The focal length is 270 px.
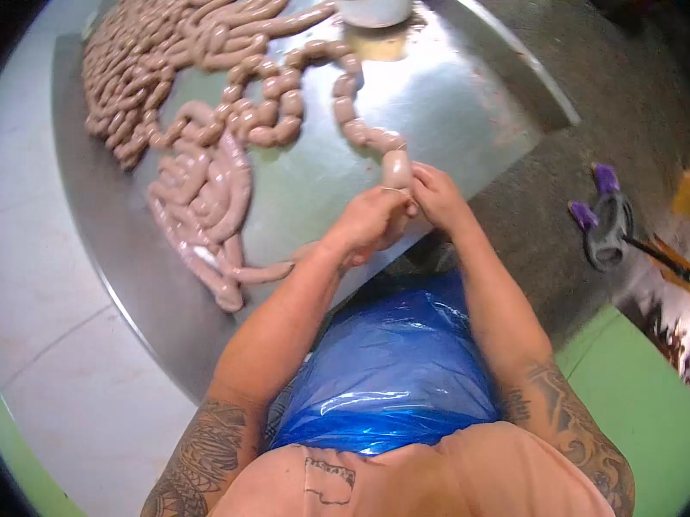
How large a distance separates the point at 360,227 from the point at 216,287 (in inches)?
18.40

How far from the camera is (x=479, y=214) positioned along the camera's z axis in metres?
1.19

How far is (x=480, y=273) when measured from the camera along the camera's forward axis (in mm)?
332

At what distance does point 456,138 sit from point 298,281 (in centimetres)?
36.5

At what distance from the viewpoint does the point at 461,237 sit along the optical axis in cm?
33.6

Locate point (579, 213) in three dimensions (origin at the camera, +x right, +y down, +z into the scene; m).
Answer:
(1.240, -0.252, 0.978)

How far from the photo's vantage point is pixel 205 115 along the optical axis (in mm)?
479

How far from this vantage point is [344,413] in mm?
228

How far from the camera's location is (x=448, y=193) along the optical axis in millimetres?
329

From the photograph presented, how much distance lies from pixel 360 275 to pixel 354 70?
0.40 meters

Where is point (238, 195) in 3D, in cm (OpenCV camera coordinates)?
(-22.7, -13.3, 51.9)

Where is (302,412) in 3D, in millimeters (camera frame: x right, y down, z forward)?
(-45, 155, 232)

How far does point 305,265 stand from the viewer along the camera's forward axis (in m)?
0.30

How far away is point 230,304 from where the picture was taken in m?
0.60

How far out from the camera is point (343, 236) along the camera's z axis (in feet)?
0.99
